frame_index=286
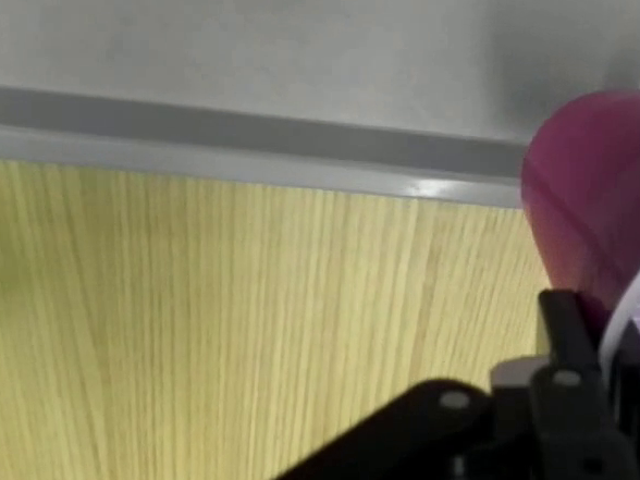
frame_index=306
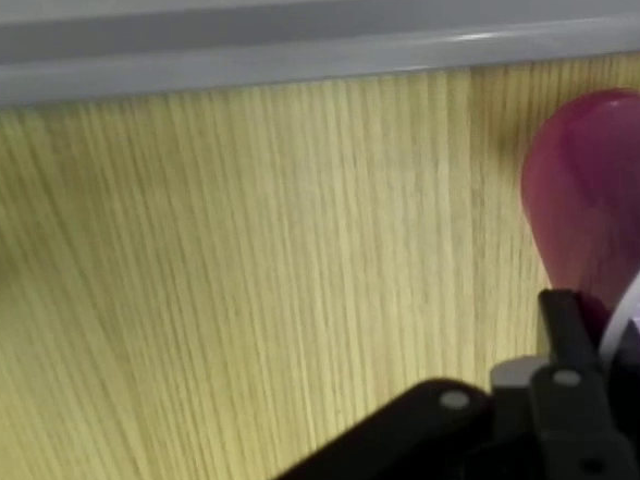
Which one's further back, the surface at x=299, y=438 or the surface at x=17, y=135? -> The surface at x=299, y=438
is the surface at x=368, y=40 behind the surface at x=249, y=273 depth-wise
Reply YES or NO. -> NO
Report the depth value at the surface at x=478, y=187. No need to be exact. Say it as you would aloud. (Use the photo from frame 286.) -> Twenty-nine centimetres
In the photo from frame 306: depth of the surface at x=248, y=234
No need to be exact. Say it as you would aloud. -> Twenty-eight centimetres
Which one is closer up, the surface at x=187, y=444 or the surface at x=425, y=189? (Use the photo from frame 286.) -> The surface at x=425, y=189
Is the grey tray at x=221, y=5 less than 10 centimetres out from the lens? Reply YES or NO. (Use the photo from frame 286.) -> NO
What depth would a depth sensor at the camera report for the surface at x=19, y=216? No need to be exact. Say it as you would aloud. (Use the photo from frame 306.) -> Twenty-seven centimetres
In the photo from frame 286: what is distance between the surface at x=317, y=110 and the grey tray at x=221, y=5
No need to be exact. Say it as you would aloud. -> Five centimetres
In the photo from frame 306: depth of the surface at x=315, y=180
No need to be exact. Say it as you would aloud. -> Twenty-seven centimetres
